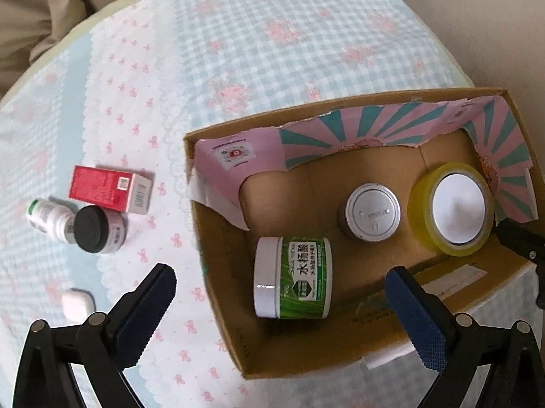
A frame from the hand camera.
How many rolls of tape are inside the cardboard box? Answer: One
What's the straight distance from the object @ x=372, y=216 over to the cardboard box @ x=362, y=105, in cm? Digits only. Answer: 9.3
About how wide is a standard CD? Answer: A standard CD is about 12 centimetres across.
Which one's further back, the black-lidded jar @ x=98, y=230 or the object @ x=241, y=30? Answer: object @ x=241, y=30
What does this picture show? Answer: A black gripper is above a patterned cloth that has an open cardboard box of household items and a few small containers on it.
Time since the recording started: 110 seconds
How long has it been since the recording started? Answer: It has been 110 seconds since the recording started.
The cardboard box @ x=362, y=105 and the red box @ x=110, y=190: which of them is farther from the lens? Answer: red box
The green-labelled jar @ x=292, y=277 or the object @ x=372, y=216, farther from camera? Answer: object @ x=372, y=216
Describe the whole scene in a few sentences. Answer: An open cardboard box with a pink and teal pattern on its inside edges sits on a pale blue, white and pink patterned cloth, holding several containers and a roll of yellowish tape. Beside it lie a small red box, some small bottles or jars and a white object. Black gripper fingers reach in from the bottom of the view.
